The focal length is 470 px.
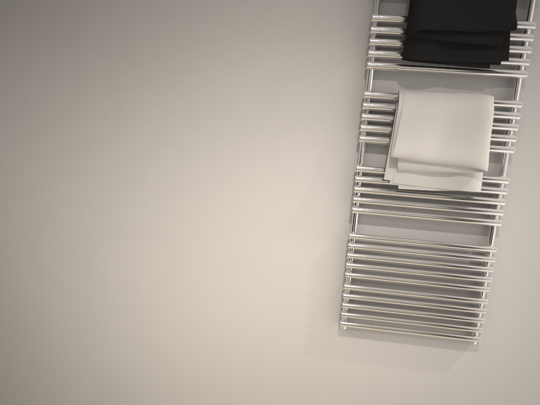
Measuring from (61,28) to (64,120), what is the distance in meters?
0.31

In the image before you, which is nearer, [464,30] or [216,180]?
[464,30]

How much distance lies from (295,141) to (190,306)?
722 millimetres

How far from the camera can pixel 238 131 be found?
1.57m

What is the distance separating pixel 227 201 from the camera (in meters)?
1.63

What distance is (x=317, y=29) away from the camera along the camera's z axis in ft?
4.84

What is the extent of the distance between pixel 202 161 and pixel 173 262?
39 cm

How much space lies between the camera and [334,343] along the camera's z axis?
66.3 inches

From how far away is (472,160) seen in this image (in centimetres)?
139

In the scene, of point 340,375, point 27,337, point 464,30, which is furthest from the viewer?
point 27,337

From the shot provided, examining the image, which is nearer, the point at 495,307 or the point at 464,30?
the point at 464,30

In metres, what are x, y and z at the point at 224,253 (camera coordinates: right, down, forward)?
(-0.16, 0.24, 1.67)

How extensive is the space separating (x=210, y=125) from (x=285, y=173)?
0.30m

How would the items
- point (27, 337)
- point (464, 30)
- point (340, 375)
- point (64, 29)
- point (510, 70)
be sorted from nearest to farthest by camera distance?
point (464, 30) < point (510, 70) < point (64, 29) < point (340, 375) < point (27, 337)

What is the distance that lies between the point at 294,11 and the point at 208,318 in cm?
111

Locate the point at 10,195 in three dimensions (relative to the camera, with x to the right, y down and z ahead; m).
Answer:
(-0.96, 0.03, 1.72)

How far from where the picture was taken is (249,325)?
1.71 meters

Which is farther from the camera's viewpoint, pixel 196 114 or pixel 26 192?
pixel 26 192

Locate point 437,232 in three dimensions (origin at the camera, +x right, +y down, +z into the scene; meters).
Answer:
(0.56, 0.15, 1.56)

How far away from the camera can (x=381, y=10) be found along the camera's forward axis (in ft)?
4.73

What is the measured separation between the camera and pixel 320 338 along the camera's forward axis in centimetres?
169

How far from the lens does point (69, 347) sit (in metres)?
1.82

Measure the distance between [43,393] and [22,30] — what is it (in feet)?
4.58
